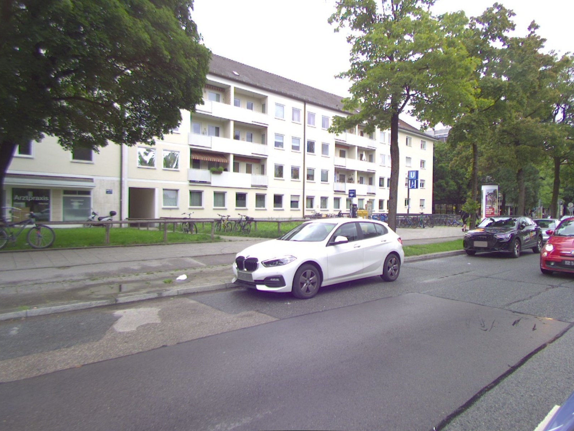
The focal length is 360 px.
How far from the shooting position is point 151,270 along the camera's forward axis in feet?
28.5

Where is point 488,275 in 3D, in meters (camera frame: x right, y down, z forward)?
(4.96, 1.42, 8.58)

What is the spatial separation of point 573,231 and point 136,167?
26159mm

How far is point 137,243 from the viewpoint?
12811 mm

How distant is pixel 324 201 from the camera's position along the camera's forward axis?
134ft

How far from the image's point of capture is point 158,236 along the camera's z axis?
14.7 m

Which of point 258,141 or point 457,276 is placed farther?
point 258,141

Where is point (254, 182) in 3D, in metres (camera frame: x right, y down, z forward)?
(-3.07, -2.97, 33.72)

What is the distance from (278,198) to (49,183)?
893 inches

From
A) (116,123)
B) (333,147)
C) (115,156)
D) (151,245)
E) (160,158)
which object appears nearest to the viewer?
(151,245)

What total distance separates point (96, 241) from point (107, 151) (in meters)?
15.9

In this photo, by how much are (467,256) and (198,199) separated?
75.5 ft

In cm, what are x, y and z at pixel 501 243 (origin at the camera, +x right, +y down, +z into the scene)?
(777, 98, 1260)

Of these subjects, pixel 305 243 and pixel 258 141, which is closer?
pixel 305 243

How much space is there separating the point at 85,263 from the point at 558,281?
11283 millimetres

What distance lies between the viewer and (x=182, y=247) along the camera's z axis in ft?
40.7

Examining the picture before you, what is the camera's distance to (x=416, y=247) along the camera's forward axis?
14648mm

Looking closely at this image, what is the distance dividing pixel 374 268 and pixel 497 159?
1650 cm

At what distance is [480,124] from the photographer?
50.9 feet

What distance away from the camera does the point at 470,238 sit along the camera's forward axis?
13185 mm

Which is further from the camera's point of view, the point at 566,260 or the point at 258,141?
the point at 258,141

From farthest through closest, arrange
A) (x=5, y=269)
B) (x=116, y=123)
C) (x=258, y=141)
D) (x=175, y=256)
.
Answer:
1. (x=258, y=141)
2. (x=116, y=123)
3. (x=175, y=256)
4. (x=5, y=269)

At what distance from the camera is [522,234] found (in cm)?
1299
